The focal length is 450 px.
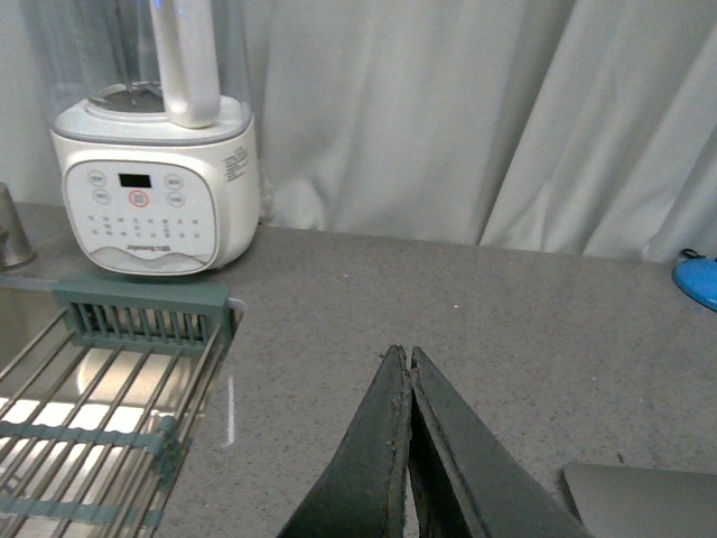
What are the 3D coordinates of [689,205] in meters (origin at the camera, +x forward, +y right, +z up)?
(0.638, 0.478, 0.101)

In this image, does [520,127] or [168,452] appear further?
[520,127]

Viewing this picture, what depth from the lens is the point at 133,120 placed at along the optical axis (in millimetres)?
459

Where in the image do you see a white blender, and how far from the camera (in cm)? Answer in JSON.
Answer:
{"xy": [157, 179], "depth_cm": 44.8}

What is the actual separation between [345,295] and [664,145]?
45.4 cm

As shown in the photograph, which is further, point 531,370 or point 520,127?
point 520,127

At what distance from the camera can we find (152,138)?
1.437 ft

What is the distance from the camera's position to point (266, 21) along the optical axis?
0.541 m

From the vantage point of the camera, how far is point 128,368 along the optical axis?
0.502 m

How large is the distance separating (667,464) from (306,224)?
1.704 ft

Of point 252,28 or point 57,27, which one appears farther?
point 252,28

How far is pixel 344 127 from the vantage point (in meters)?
0.615

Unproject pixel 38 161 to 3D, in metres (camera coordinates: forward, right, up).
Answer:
(0.631, -0.456, 0.162)

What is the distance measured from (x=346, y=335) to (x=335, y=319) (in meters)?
0.028

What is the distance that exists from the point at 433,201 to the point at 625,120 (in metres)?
0.268

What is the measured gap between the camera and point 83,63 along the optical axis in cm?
46.7

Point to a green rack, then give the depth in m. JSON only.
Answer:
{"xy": [123, 381], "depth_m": 0.486}

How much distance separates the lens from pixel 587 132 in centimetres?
59.3

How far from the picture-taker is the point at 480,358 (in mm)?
474
